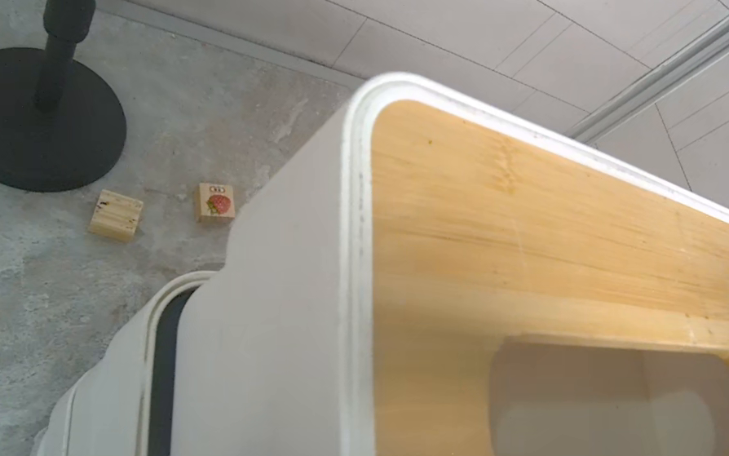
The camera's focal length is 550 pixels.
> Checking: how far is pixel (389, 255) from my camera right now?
The picture puts pixel (389, 255) at a depth of 10.0cm.
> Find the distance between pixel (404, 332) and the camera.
Seen from the camera, pixel (404, 332) lies at a depth of 9.7cm.
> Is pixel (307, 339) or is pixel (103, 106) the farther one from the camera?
Given pixel (307, 339) and pixel (103, 106), the farther one from the lens is pixel (103, 106).
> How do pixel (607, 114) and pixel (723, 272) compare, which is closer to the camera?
Looking at pixel (607, 114) and pixel (723, 272), the camera sits closer to pixel (723, 272).
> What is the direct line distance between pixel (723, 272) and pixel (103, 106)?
Straight-line distance, pixel (723, 272) to pixel (103, 106): 46.9cm.
